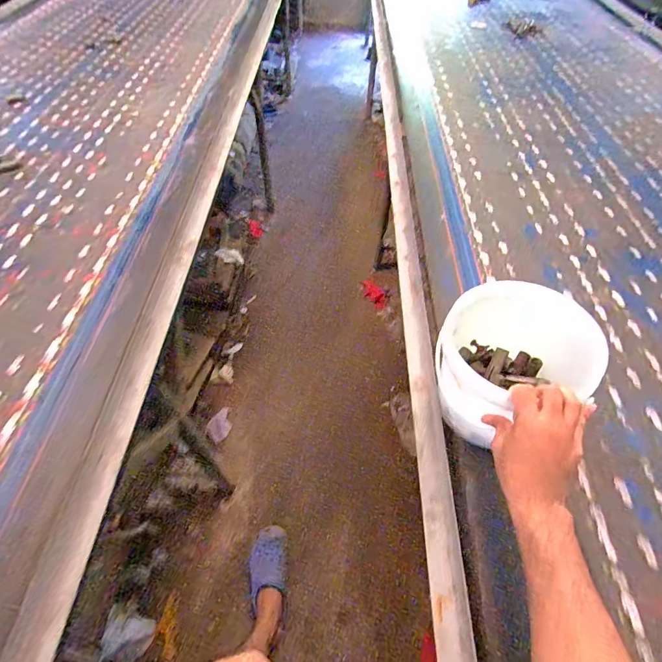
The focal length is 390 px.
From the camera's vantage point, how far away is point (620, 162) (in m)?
1.20

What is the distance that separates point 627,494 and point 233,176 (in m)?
2.52

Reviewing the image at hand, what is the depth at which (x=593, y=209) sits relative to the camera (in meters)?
1.03

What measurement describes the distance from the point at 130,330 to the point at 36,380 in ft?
0.57

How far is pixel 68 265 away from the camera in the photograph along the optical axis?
0.88 metres

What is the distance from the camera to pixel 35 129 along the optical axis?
1307 mm

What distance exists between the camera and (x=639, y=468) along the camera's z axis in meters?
0.59

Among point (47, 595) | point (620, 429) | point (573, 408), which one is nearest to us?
point (573, 408)

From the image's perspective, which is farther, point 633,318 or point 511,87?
point 511,87

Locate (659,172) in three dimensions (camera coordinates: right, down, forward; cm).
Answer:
(96.7, -46.7, 113.9)

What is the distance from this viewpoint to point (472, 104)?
1.46 m

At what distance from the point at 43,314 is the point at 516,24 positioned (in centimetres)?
270.0

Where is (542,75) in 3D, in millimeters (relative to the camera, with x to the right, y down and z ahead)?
(931, -1125, 1705)

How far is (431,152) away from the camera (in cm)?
119.9

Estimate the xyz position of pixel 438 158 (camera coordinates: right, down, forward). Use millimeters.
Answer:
(324, -520, 1168)

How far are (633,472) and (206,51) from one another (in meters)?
2.26

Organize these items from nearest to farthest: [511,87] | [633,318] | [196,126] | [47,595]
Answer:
[47,595] < [633,318] < [196,126] < [511,87]

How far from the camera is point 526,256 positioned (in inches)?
35.41

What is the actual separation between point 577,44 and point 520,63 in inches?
20.48

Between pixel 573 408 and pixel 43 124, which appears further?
pixel 43 124

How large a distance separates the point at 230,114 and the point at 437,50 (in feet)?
3.59

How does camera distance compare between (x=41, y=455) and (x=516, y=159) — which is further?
(x=516, y=159)

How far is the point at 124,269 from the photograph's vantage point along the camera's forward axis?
857 mm
